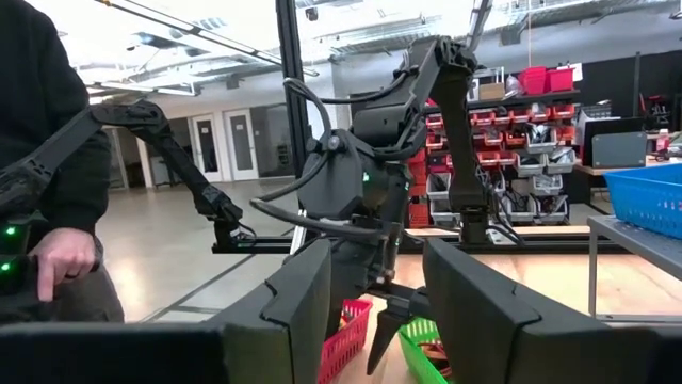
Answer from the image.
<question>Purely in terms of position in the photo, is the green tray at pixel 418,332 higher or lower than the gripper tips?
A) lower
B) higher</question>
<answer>A)</answer>
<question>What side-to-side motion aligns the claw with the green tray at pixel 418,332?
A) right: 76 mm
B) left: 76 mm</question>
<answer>A)</answer>
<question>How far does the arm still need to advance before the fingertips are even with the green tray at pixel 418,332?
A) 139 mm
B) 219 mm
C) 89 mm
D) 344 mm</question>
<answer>B)</answer>
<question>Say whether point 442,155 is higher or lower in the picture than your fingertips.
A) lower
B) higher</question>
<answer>B)</answer>
